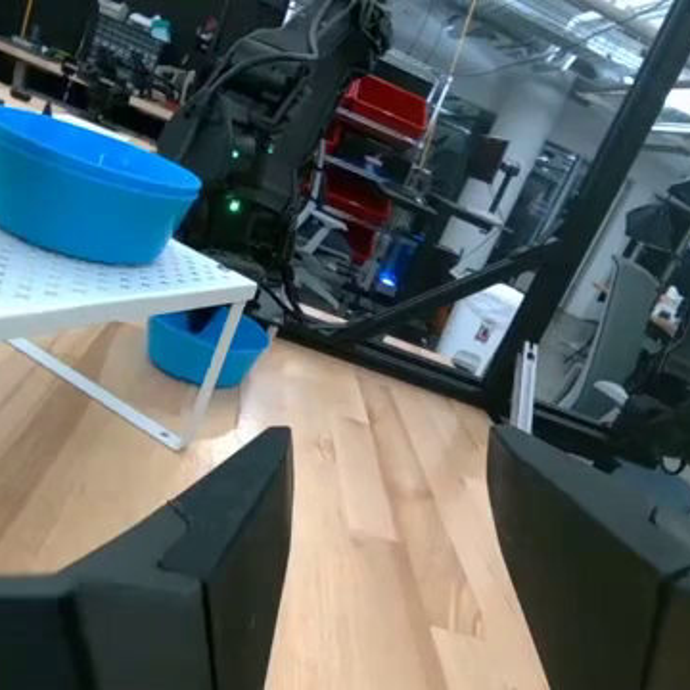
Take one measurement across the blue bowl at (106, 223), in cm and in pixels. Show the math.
Physical span ≈ 4.3 cm
Edges: (60, 251), (84, 174)
Span in the image = √((84 − 60)² + (251 − 174)²) = 81 px
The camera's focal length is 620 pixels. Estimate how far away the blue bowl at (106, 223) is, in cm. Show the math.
Distance = focal length × physical span / span in the image = 620 × 4.3 / 81 = 32.9 cm
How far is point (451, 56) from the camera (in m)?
4.38
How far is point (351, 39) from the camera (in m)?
0.68
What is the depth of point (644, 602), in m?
0.06
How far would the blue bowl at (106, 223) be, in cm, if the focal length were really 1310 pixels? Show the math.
Distance = focal length × physical span / span in the image = 1310 × 4.3 / 81 = 69.5 cm
